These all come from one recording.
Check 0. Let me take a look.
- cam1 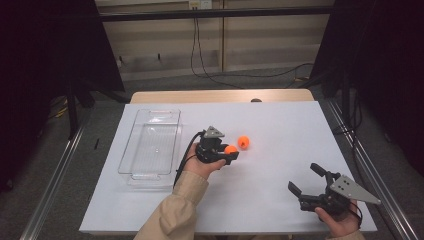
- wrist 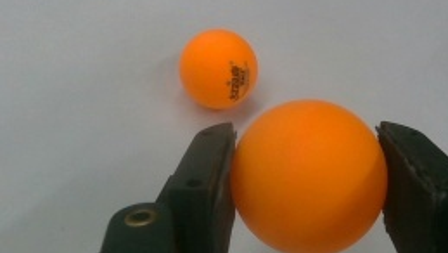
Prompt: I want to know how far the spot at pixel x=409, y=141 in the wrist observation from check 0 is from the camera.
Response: ~8.0 centimeters

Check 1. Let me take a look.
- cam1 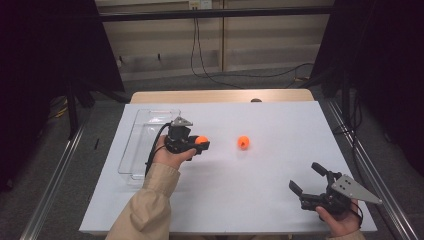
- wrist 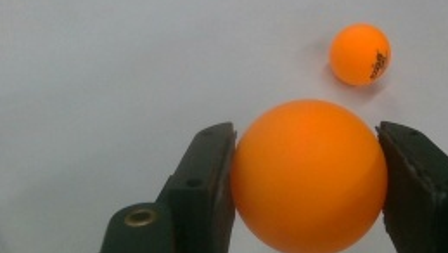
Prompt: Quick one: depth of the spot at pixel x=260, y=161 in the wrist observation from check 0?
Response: ~7.5 centimeters

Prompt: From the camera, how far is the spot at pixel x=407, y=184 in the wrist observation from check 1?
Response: ~7.4 centimeters

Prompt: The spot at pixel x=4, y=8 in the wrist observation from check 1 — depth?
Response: ~26.0 centimeters

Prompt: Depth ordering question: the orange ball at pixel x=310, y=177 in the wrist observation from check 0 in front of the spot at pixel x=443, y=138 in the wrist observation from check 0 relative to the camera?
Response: yes

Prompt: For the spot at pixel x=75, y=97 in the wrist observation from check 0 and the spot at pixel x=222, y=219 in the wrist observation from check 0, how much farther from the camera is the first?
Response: ~12.3 centimeters

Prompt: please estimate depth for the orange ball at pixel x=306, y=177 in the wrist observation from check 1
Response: ~6.9 centimeters

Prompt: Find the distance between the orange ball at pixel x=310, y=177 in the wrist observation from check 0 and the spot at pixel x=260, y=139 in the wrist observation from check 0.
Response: ~1.4 centimeters

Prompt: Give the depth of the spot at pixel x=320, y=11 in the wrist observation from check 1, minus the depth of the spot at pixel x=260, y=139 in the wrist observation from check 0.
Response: 21.5 centimeters

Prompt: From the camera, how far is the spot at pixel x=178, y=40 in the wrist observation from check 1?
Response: ~26.0 centimeters

